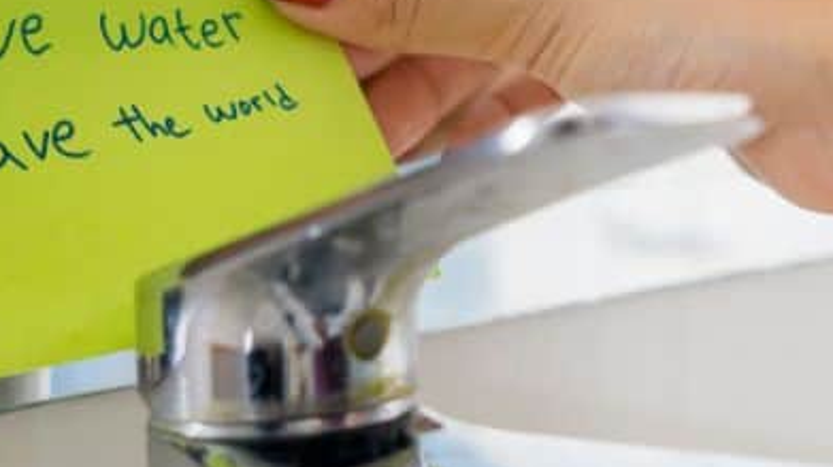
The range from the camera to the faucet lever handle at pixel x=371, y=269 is 34.2 cm.
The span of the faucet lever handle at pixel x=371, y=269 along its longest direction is 9.6 cm.
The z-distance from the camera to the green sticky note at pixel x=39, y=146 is 38.0 cm.
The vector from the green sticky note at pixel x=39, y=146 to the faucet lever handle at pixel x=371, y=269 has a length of 7.1 cm.
